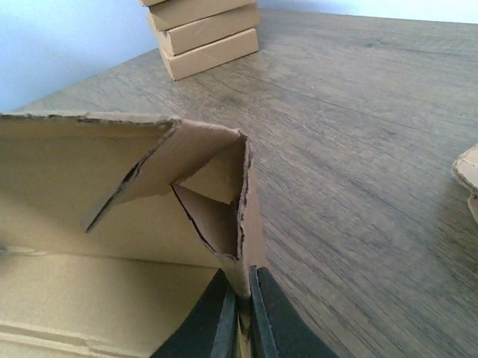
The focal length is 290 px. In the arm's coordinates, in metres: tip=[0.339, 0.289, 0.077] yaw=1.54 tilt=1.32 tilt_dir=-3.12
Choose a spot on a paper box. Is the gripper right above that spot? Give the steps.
Paper box: at (465, 165)
Spot straight below the gripper: (269, 355)
Gap right in the image ≈ 0.124 m
Gap up in the image ≈ 0.084 m
Image right, in the arm's axes = (cos(yaw), sin(yaw)) = (cos(1.54), sin(1.54)) = (0.031, 1.000)
Image up, in the arm's axes = (-sin(yaw), cos(yaw)) = (-1.000, 0.031)
Move = gap right · image right + gap up · image up = 0.124 · (0.031, 1.000) + 0.084 · (-1.000, 0.031) = (-0.080, 0.127) m
Target = tip + move = (0.339, 0.289) + (-0.080, 0.127) = (0.259, 0.416) m
Distance to move = √((-0.080)² + 0.127²) = 0.150 m
Lined up (within 0.02 m)? 0.150 ≥ 0.02, so no
